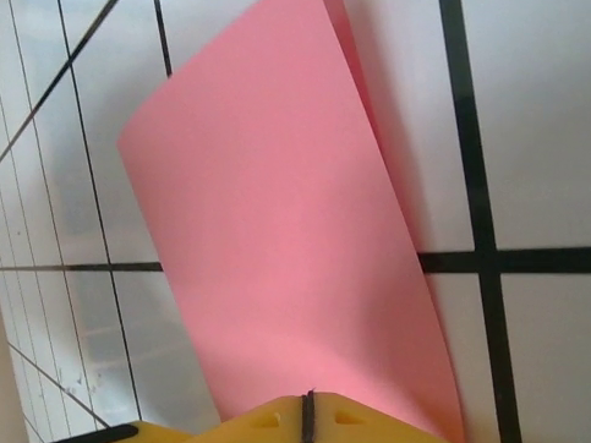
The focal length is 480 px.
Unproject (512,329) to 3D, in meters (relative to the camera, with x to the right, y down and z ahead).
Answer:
(0.035, 0.017, 0.077)

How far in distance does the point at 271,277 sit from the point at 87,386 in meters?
0.255

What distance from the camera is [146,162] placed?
157 millimetres

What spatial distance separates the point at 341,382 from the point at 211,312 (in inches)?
2.18

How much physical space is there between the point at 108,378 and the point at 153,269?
119 mm

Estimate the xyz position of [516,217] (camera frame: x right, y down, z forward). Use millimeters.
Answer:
(34, -1, 74)

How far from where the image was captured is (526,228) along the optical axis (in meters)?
0.073

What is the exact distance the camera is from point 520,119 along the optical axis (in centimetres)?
7.1

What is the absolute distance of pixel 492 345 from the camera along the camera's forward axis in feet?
0.262

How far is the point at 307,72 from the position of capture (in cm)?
10.1

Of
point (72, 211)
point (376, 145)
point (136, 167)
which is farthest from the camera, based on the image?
point (72, 211)

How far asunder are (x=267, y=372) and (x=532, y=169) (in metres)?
0.090

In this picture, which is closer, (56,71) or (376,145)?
(376,145)

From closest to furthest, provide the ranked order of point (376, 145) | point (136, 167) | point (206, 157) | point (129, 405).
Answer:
point (376, 145) → point (206, 157) → point (136, 167) → point (129, 405)

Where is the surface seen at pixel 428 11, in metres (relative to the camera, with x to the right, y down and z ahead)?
(0.022, -0.034, 0.080)

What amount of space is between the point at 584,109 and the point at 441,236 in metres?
0.030

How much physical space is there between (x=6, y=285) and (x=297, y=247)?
55.9cm

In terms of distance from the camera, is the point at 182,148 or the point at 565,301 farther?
the point at 182,148

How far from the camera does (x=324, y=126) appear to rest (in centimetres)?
10.0

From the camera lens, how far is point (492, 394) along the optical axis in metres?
0.081

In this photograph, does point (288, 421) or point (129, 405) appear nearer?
point (288, 421)

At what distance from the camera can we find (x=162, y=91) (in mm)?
144

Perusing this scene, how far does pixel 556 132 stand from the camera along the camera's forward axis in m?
0.068
